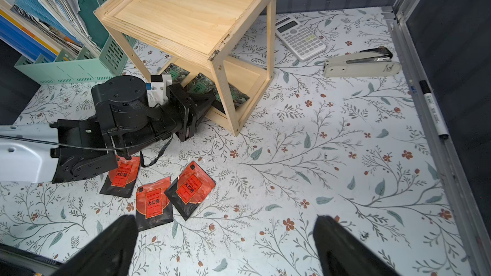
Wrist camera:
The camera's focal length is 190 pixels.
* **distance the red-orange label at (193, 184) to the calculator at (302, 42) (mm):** 449
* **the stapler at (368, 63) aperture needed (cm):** 6
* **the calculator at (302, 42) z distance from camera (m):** 0.53
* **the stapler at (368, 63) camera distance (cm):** 44
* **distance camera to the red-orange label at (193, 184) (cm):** 41
